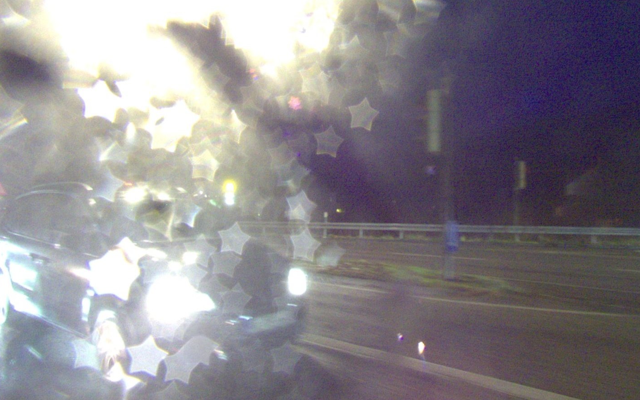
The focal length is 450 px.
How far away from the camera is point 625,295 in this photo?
7230 mm

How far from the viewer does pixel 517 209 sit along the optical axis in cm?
2447

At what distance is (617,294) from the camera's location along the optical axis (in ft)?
23.9

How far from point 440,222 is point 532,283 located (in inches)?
600

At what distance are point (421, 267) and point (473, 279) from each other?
2.74 metres

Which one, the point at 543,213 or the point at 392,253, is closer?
the point at 392,253

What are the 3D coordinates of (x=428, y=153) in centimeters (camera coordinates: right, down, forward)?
(203, -83, 840)

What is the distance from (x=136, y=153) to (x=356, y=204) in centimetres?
1807

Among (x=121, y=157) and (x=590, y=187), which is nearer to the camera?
(x=590, y=187)

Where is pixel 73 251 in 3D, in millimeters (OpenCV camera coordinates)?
(-2299, 464, 4237)

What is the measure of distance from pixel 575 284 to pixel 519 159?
1266 centimetres

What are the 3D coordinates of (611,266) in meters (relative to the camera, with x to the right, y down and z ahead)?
(7.01, 1.56, 10.76)

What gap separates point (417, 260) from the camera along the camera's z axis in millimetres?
12390

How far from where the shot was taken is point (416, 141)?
8.45 meters

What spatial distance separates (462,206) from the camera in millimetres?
23783

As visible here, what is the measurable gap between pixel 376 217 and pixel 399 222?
1545mm

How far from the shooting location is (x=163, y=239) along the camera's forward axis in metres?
4.67

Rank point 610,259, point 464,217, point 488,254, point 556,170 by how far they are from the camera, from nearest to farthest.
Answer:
point 610,259, point 488,254, point 464,217, point 556,170

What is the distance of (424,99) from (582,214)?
696 inches

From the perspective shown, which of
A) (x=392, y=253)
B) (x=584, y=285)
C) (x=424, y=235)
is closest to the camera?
(x=584, y=285)

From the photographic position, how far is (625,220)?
21.6 m

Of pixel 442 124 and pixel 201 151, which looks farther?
pixel 201 151

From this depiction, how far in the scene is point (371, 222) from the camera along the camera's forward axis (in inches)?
1019
